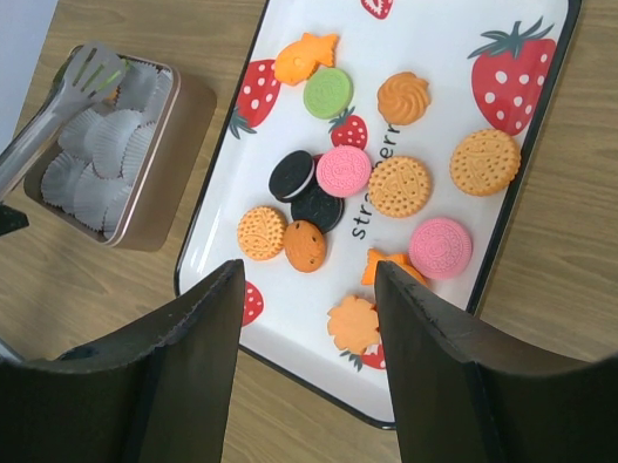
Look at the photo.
(1) Which one is less deep in the scene, the brown box @ (169,154) or the surface at (355,356)? Answer "absent" if you can't see it.
Solution: surface at (355,356)
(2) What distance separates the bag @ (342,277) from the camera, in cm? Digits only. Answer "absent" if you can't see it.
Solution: absent
